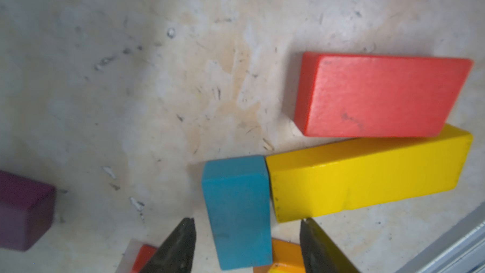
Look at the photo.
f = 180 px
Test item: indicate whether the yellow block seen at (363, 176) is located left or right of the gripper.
Hmm, right.
